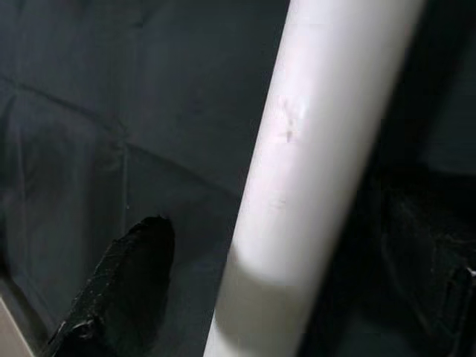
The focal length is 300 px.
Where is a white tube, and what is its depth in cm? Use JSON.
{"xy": [343, 48], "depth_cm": 7.3}
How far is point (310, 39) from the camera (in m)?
0.076
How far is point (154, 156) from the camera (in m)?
0.172
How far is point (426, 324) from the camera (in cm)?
6.8
